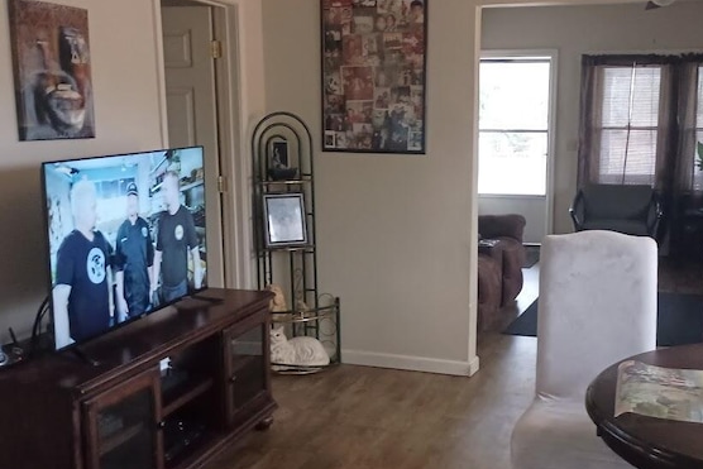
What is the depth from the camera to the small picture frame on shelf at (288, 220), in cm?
482.0
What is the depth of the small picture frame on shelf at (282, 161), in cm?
481.2
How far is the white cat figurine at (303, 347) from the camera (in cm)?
482.8
